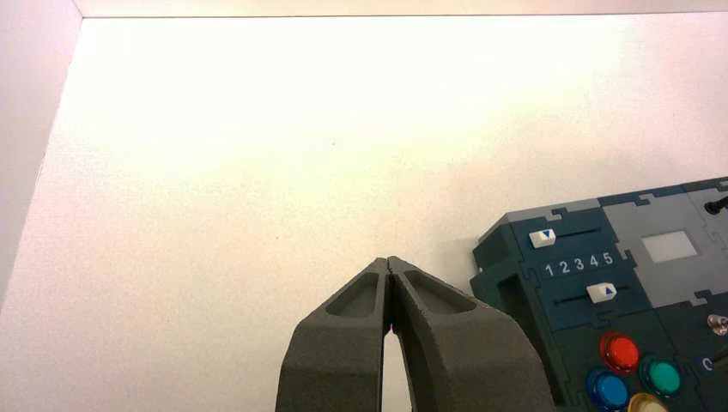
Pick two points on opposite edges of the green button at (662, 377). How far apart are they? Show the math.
Physical span ≈ 2.3 cm
Opposite edges: (650, 377), (679, 377)
Span in the image = 679 − 650 = 29 px
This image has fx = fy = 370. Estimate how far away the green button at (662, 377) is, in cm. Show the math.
Depth = focal length × physical span ÷ span in the image = 370 × 2.3 ÷ 29 = 29.3 cm
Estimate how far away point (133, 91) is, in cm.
48.4
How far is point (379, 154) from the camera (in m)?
0.470
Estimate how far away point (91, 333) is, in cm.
35.7
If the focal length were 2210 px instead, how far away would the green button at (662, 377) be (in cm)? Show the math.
Depth = focal length × physical span ÷ span in the image = 2210 × 2.3 ÷ 29 = 175.3 cm
